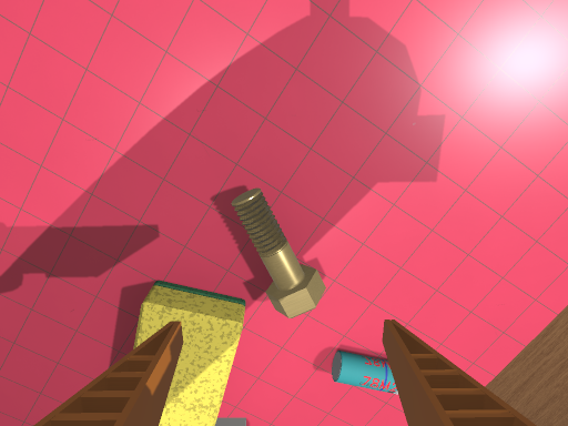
Depth to the sponge at pixel (200, 351), please. Give it in cm. Answer in JSON.
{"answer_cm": 23.2}
Depth to the bolt at pixel (279, 257), please. Give it in cm. Answer in JSON.
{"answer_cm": 21.9}
Depth to the battery at pixel (363, 372), please. Give it in cm. Answer in JSON.
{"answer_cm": 25.5}
Depth to the spot at pixel (264, 168), please. Give it in cm. Answer in JSON.
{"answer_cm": 22.7}
Depth to the spot at pixel (109, 2), please. Give it in cm. Answer in JSON.
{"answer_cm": 19.6}
